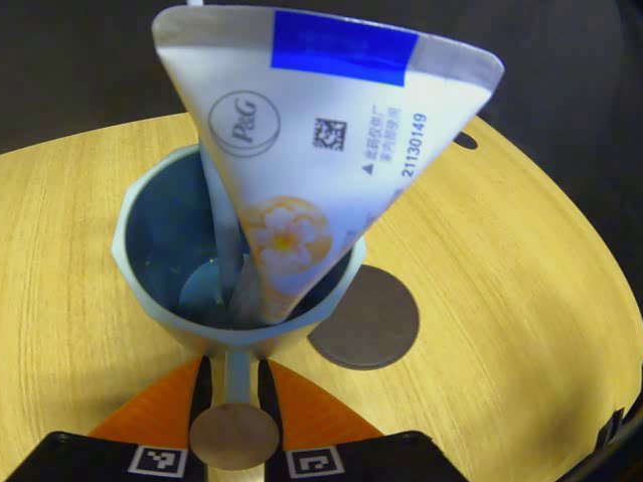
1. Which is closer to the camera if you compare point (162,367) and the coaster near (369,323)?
point (162,367)
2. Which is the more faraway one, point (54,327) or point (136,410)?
point (54,327)
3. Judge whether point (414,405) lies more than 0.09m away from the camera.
yes
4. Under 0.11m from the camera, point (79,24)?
no
